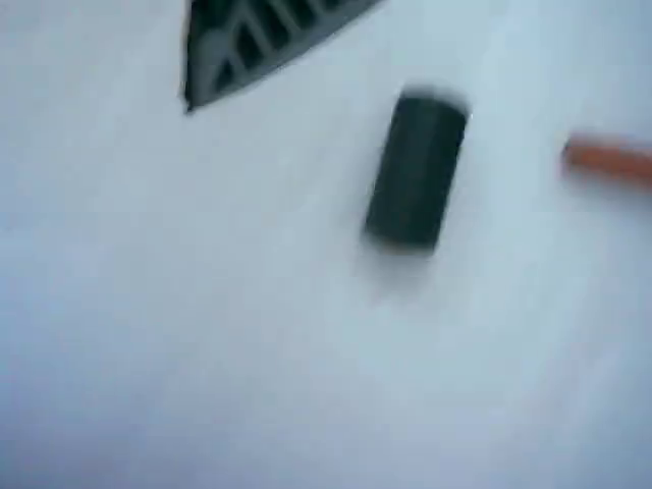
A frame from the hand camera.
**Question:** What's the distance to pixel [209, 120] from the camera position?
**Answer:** 244 millimeters

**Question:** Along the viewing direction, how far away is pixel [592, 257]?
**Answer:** 234 millimeters

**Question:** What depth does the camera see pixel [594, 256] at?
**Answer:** 234 millimeters

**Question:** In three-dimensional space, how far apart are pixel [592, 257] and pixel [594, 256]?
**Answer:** 1 millimeter

